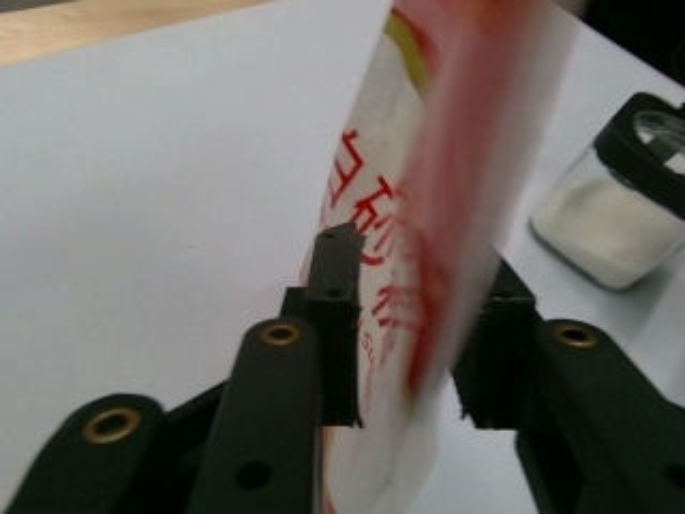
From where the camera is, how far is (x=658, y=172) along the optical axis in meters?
0.220

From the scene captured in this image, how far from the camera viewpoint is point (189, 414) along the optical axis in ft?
0.221

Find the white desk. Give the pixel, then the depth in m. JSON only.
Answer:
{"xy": [114, 193], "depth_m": 0.234}

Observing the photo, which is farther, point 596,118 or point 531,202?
point 596,118

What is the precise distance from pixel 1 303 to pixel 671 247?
12.47 inches

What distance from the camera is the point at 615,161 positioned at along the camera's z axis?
23.0 cm

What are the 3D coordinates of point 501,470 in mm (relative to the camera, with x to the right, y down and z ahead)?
(70, 94, 202)

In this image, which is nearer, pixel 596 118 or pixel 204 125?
pixel 204 125

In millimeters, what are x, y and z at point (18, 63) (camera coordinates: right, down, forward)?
(-204, -122, 294)

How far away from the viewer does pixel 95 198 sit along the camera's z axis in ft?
0.754

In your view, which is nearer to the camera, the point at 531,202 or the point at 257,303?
the point at 257,303

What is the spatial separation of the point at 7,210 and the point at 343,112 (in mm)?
200

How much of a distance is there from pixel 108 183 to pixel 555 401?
23.5cm

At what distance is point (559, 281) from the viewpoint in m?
0.276

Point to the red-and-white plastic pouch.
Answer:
(412, 215)

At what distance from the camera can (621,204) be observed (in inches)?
9.41

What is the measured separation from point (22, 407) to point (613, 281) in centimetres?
29.6

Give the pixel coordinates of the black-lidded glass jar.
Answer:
(634,193)

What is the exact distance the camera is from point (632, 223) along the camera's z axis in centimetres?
24.2

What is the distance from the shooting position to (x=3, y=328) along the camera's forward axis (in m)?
0.186
